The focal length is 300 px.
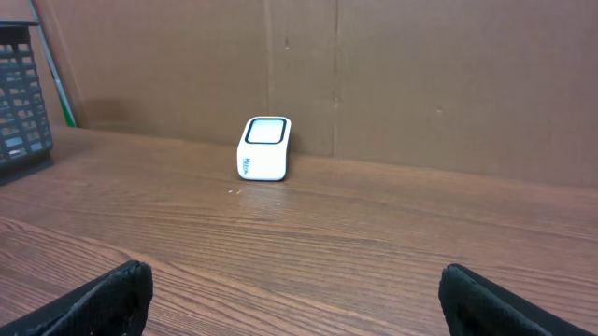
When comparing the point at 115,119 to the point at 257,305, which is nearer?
the point at 257,305

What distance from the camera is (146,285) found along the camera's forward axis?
0.307ft

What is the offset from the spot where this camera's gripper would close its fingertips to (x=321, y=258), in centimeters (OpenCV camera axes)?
(3.2, 7.7, 27.5)

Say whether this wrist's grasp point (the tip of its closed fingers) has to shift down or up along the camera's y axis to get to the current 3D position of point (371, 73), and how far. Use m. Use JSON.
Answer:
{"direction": "up", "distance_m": 0.207}

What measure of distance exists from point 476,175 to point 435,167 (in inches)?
2.76

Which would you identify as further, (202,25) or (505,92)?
(202,25)

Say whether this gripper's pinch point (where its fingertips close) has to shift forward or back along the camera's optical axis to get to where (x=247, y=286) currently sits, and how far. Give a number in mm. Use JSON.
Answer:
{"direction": "forward", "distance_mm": 238}

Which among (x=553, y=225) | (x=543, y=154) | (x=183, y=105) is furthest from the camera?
(x=183, y=105)

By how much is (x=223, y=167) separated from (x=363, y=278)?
1.242ft

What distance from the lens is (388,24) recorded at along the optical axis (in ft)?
1.692

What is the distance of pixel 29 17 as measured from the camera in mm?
853

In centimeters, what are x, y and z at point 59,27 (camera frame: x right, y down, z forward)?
(-63.5, -37.3, 80.5)

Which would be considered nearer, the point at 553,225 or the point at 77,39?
the point at 553,225

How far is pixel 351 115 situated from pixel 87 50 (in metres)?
0.728

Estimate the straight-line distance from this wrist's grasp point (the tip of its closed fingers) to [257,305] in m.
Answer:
0.243

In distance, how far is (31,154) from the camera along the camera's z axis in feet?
1.959

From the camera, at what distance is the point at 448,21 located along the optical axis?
482 mm

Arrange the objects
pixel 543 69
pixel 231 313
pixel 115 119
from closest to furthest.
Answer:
pixel 231 313 → pixel 543 69 → pixel 115 119

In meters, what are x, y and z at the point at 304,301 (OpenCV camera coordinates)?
(0.008, 0.140, 0.311)

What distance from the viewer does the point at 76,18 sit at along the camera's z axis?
2.527 feet

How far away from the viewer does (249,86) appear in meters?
0.663

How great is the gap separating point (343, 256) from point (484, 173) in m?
0.358

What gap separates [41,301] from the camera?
1.048 ft

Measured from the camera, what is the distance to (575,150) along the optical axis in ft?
1.611

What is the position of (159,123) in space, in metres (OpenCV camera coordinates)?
(-0.367, -0.115, 0.810)

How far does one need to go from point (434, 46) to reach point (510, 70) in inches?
4.83

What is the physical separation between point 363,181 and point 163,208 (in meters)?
0.342
